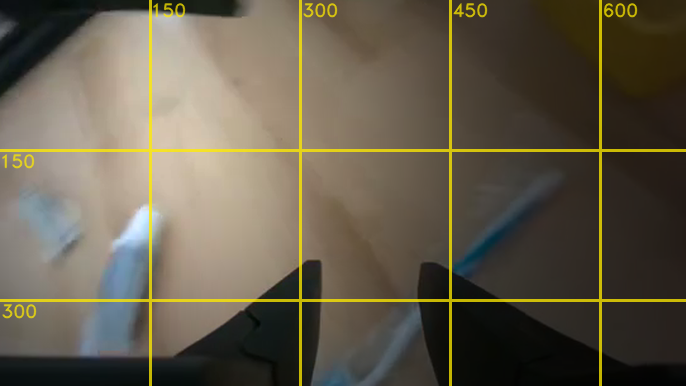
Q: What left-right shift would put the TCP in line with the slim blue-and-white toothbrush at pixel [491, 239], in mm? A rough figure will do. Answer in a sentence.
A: In the left-right direction, the slim blue-and-white toothbrush at pixel [491, 239] is displaced from the claw by 56 millimetres to the right.
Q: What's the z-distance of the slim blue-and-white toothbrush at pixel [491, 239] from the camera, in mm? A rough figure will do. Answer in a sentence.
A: The camera sees the slim blue-and-white toothbrush at pixel [491, 239] at a depth of 179 millimetres.
